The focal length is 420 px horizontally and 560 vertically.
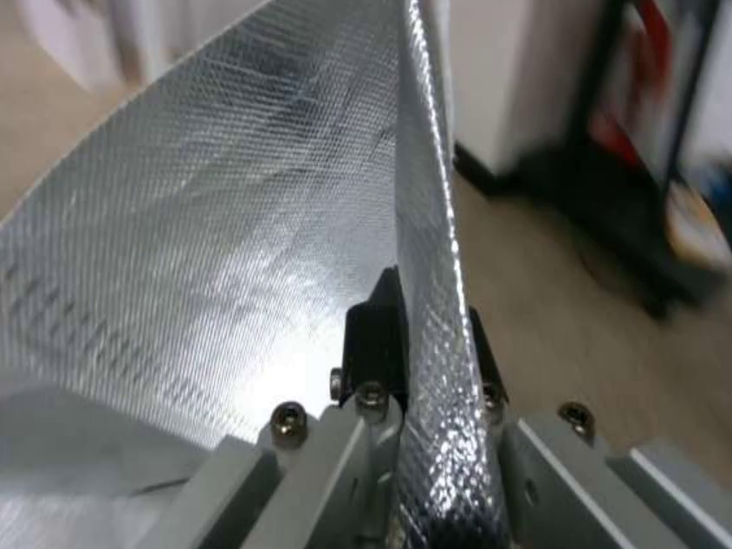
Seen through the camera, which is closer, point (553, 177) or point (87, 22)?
point (553, 177)

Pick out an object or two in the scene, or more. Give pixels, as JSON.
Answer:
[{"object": "bag", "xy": [237, 225]}]

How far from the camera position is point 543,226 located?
88.7cm

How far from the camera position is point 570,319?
72.3 centimetres

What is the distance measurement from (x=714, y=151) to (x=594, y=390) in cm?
46.8

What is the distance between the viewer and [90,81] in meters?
1.095

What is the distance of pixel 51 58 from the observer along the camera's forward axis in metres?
1.132

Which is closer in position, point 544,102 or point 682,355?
point 682,355

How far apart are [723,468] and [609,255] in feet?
1.184

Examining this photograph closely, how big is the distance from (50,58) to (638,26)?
4.630 ft

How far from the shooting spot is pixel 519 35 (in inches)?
31.26

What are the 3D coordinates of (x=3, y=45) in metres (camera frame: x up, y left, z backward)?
(0.472, 0.995, -1.156)

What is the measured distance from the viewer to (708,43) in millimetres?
656

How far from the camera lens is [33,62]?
1.110 metres

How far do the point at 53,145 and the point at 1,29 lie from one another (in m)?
0.600

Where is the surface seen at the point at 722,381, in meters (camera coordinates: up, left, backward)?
(-0.129, -0.575, -0.667)

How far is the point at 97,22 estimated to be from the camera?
1058 mm
